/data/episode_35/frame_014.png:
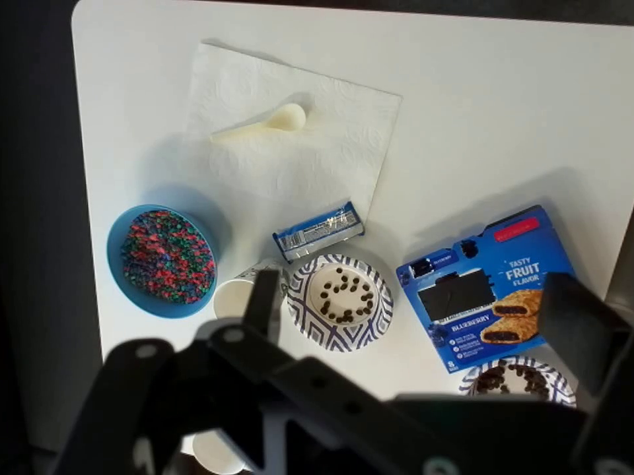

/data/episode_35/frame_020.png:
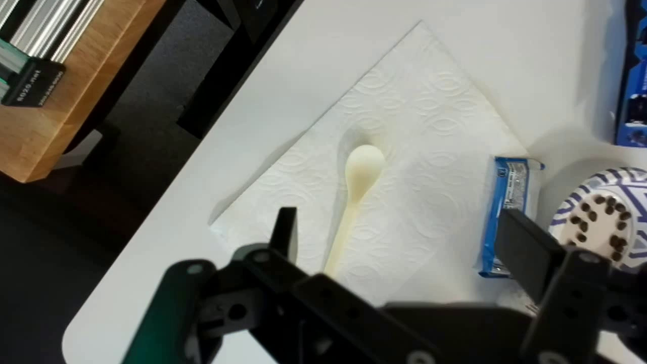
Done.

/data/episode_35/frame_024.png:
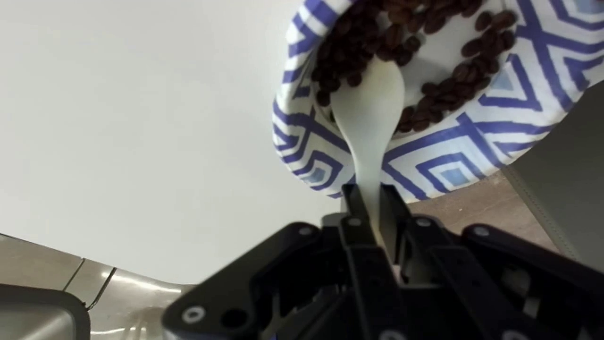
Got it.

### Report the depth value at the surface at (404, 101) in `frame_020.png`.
About 355 millimetres

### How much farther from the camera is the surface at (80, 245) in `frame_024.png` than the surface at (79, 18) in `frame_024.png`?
About 127 millimetres

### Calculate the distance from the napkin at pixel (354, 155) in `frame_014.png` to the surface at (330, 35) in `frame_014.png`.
About 151 millimetres

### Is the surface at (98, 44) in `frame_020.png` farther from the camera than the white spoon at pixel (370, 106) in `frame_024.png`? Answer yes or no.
Yes

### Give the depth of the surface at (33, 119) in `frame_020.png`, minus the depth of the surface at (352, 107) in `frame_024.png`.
117 millimetres

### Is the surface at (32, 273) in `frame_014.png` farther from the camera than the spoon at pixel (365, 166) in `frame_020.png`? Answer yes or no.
Yes

